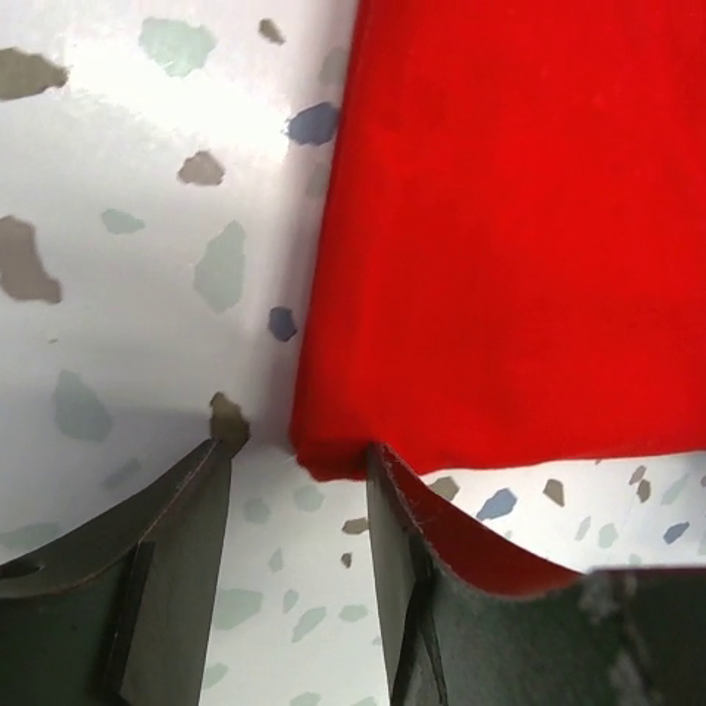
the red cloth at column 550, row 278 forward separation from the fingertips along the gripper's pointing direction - 5.8cm
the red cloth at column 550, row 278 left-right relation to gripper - right
